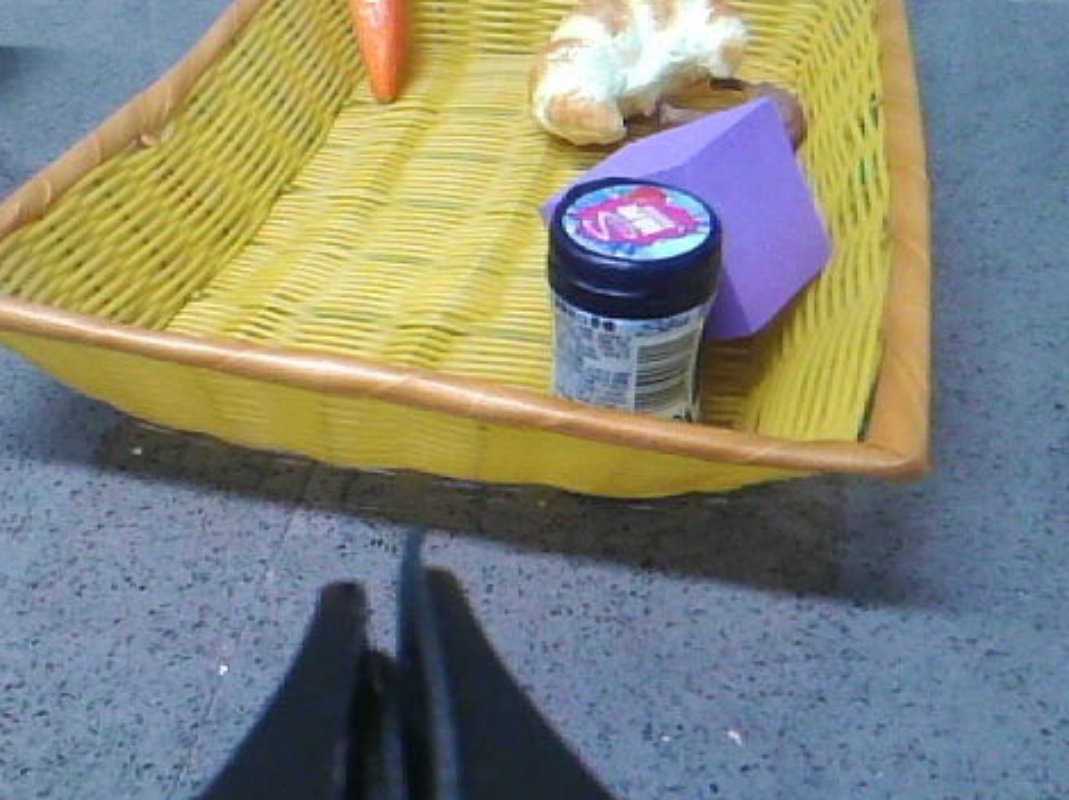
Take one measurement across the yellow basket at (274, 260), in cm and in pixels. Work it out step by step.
True size ≈ 30.1 cm
Edges: (20, 186), (927, 218)
Size in the image = sqrt((927 - 20)^2 + (218 - 186)^2) = 908 px
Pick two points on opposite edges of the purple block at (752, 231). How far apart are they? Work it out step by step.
True size ≈ 6.9 cm
Edges: (663, 133), (803, 287)
Size in the image = sqrt((803 - 663)^2 + (287 - 133)^2) = 208 px
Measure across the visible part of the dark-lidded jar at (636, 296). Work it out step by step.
True size ≈ 4.4 cm
Edges: (549, 283), (709, 307)
Size in the image = sqrt((709 - 549)^2 + (307 - 283)^2) = 162 px
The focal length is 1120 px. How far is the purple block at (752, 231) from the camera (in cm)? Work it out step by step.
Depth = focal length * true size / size in the image = 1120 * 6.9 / 208 = 37.2 cm
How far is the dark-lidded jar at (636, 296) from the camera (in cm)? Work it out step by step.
Depth = focal length * true size / size in the image = 1120 * 4.4 / 162 = 30.4 cm
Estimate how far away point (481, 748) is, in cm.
8.0
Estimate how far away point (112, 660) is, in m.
0.309
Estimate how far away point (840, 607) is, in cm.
31.2
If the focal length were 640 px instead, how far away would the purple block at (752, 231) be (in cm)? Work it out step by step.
Depth = focal length * true size / size in the image = 640 * 6.9 / 208 = 21.2 cm
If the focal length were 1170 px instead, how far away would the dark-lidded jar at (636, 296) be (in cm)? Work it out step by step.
Depth = focal length * true size / size in the image = 1170 * 4.4 / 162 = 31.8 cm
